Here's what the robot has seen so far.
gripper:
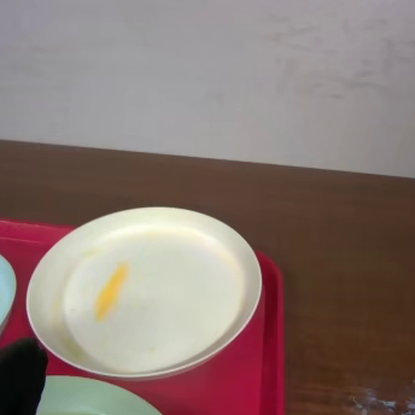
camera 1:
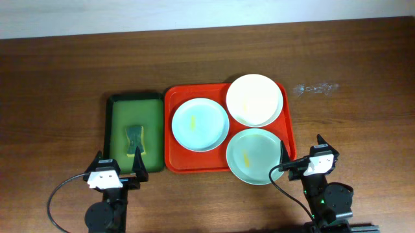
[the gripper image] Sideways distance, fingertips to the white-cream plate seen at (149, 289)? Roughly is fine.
left by 69 millimetres
